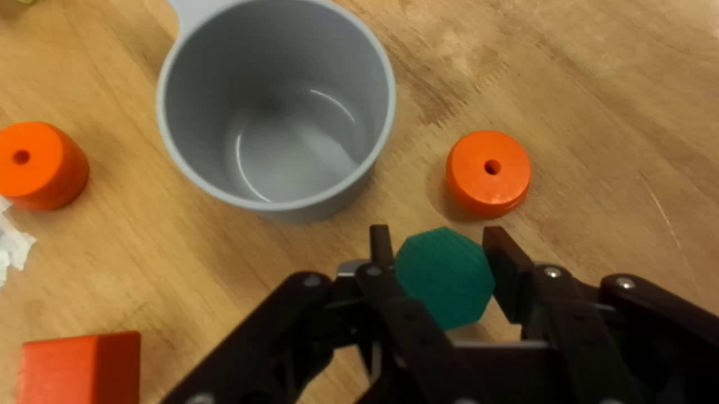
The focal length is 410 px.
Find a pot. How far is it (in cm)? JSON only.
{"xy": [281, 42], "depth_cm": 17.3}
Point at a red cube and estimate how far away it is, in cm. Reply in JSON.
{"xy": [78, 368], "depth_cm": 14.9}
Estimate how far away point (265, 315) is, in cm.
10.4
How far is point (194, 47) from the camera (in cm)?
15.5
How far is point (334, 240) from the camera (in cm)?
19.5
